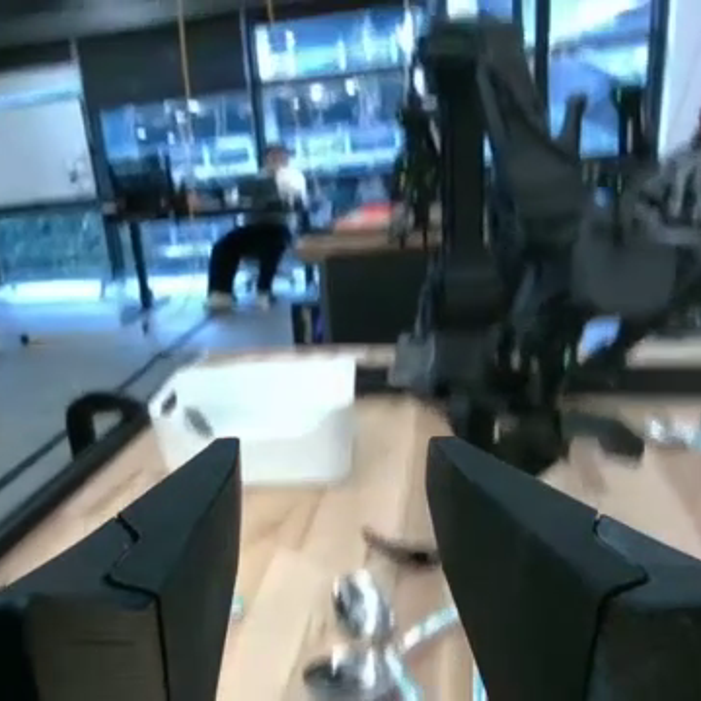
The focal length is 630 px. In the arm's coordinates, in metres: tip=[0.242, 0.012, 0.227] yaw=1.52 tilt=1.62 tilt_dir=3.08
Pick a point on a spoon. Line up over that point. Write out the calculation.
Spoon: pixel (363, 612)
Where the gripper would land: below the picture
Gap right in the picture: about 0.027 m
Gap up in the picture: about 0.239 m
Picture right, in the arm's axes = (cos(yaw), sin(yaw)) = (cos(1.52), sin(1.52)) = (0.051, 0.999)
Picture up, in the arm's axes = (-sin(yaw), cos(yaw)) = (-0.999, 0.051)
Move = gap right * picture right + gap up * picture up = 0.027 * (0.051, 0.999) + 0.239 * (-0.999, 0.051) = (-0.237, 0.039) m
Target = tip + move = (0.242, 0.012) + (-0.237, 0.039) = (0.005, 0.051) m
Length of the move = sqrt((-0.237)^2 + 0.039^2) = 0.240 m
Already lined up (within 0.02 m)? 0.240 >= 0.02, so no
